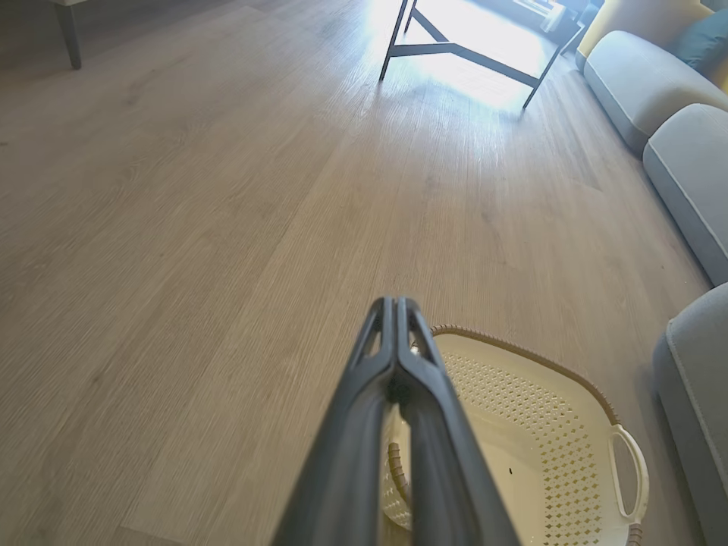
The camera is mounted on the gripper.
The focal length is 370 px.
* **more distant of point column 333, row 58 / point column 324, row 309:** Point column 333, row 58.
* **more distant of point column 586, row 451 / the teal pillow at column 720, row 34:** The teal pillow at column 720, row 34.
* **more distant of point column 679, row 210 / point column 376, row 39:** Point column 376, row 39.
